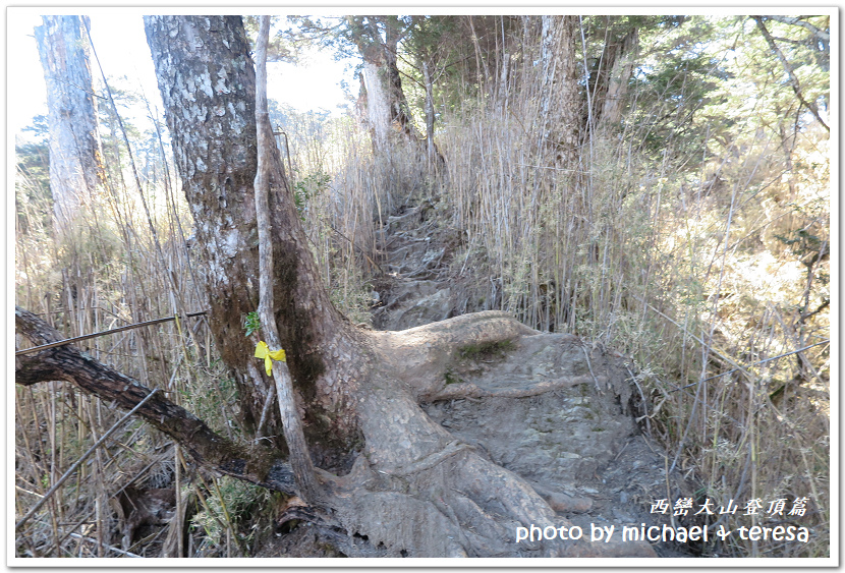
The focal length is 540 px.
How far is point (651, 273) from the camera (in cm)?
254.8
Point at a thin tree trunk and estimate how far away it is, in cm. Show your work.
Pixel: (267, 281)
Edges: (263, 16), (307, 501)
Apparent size = √((307 - 263)² + (501 - 16)²) = 487 px
Real size ≈ 169.5 cm
Distance = focal length × real size / apparent size = 540 × 169.5 / 487 = 187.9 cm
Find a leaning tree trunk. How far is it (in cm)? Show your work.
Pixel: (341, 358)
Edges: (146, 20), (500, 554)
Apparent size = √((500 - 146)² + (554 - 20)²) = 641 px
Real size ≈ 239.7 cm
Distance = focal length × real size / apparent size = 540 × 239.7 / 641 = 201.9 cm
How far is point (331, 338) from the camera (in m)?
2.174
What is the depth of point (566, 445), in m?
2.230
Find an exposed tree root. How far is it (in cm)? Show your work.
Pixel: (440, 465)
Edges: (388, 334), (495, 554)
Apparent size = √((495 - 388)² + (554 - 334)²) = 245 px
Real size ≈ 90.3 cm
Distance = focal length × real size / apparent size = 540 × 90.3 / 245 = 199.0 cm
